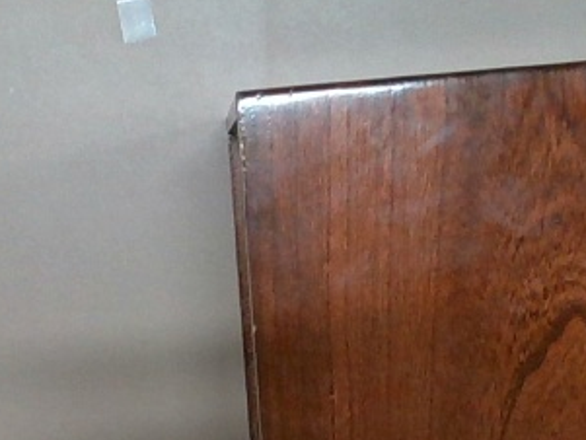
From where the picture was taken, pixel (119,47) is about 21.8 in away.
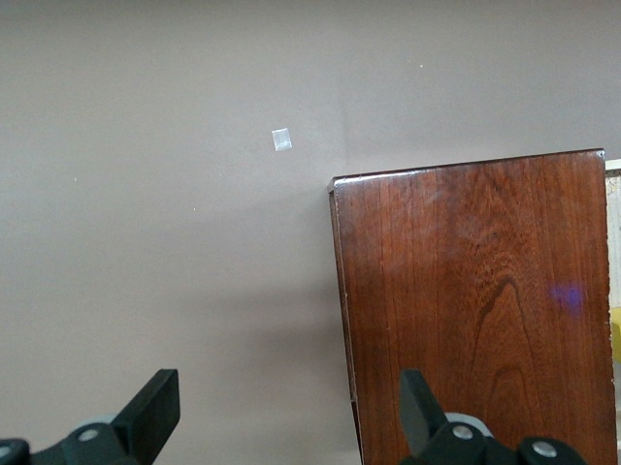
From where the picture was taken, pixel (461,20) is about 21.1 in away.
